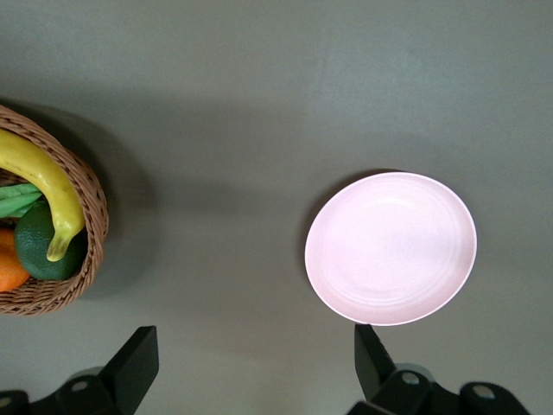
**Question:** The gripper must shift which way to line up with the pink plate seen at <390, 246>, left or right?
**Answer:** Right, that's it.

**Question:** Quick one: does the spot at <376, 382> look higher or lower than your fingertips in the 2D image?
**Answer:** The spot at <376, 382> is lower in the 2D image.

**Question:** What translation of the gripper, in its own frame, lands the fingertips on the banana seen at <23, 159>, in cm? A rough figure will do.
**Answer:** Shift 25cm to the left, 9cm up and 19cm forward.

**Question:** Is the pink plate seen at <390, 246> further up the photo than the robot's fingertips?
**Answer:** Yes.

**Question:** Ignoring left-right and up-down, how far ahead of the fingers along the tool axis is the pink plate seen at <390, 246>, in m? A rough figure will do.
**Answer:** About 0.24m.

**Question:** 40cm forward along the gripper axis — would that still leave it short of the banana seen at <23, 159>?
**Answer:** No.

